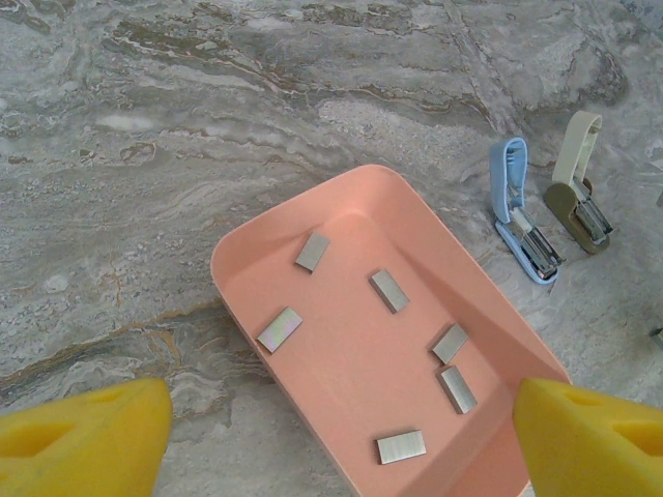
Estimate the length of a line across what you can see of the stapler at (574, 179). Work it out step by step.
True size ≈ 10.1 cm
Opposite edges: (569, 122), (581, 247)
Size in pixels = sqrt((581 - 569)^2 + (247 - 122)^2) = 126 px
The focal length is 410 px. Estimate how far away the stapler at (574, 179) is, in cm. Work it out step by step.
Depth = focal length * true size / size in pixels = 410 * 10.1 / 126 = 32.9 cm
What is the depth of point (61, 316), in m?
0.21
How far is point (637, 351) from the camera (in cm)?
30.0
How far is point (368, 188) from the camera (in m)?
0.26
